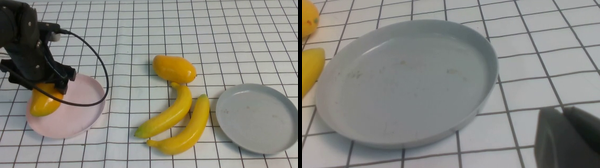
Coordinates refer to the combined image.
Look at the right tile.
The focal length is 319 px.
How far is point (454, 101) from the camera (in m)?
0.322
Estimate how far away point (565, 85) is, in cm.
32.4
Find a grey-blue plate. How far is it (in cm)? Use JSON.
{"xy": [410, 83], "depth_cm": 35.3}
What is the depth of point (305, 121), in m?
0.331
